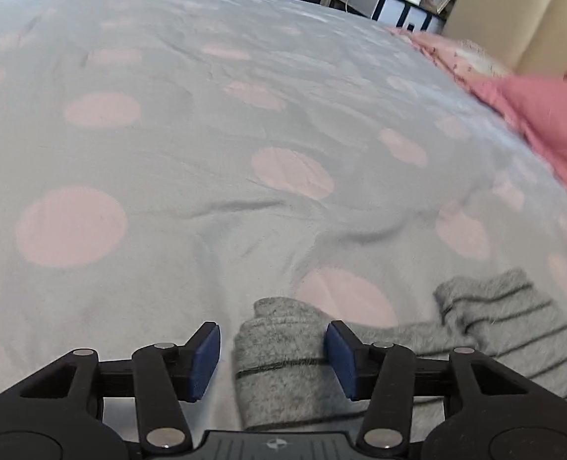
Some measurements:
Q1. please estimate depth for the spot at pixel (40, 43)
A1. 37.1 cm.

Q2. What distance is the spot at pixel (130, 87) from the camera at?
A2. 33.3 cm.

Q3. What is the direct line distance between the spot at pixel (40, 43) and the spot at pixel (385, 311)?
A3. 51.5 cm.

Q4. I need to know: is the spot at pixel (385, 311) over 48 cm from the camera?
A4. No.

